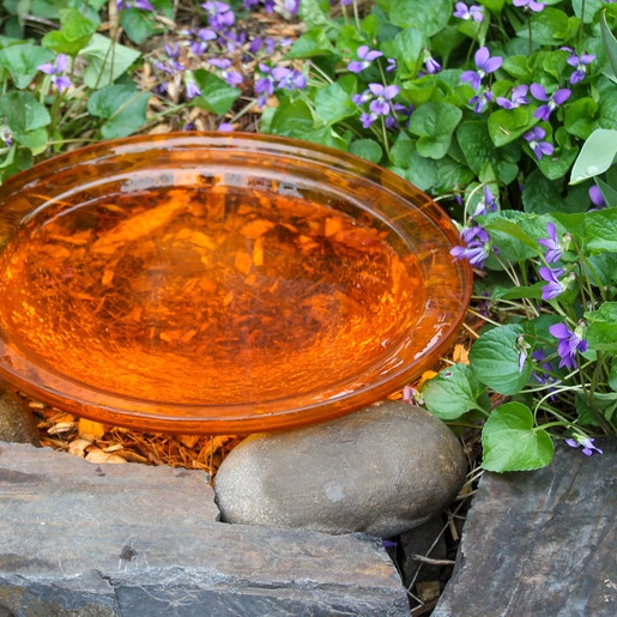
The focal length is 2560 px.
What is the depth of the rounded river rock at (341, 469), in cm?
160.1
